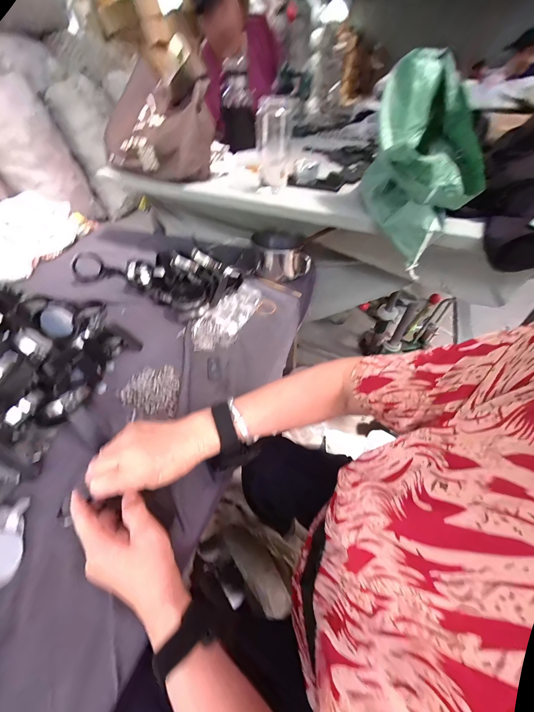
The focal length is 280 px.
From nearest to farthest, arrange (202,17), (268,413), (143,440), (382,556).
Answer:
(382,556) < (143,440) < (268,413) < (202,17)

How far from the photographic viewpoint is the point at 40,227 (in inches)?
31.28

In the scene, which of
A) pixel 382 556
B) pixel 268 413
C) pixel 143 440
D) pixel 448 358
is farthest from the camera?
pixel 268 413

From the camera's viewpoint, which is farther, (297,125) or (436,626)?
(297,125)

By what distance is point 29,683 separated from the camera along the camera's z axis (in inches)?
9.90

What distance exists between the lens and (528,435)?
0.541ft

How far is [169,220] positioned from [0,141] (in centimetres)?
157.5

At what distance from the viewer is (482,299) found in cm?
65.8

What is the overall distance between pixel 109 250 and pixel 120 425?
25.16 inches

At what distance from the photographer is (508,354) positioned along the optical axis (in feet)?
0.643

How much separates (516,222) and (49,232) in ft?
3.683

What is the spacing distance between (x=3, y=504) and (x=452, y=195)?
0.777 meters

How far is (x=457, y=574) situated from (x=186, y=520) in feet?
0.954

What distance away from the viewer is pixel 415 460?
23.7 centimetres

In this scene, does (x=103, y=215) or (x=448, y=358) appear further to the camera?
(x=103, y=215)

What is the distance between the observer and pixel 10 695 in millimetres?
246

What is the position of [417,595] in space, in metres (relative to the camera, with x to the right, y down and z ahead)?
(0.096, 0.154, 0.176)

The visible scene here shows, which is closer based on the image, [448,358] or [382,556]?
[382,556]

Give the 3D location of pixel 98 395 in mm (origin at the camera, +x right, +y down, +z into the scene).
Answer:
(-286, 67, 467)

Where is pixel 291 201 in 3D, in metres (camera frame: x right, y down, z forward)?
(0.052, -0.334, 0.597)

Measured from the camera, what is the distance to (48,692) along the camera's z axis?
25.0 centimetres

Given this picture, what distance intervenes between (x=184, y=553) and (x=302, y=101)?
152.0 centimetres

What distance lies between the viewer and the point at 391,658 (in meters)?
0.182
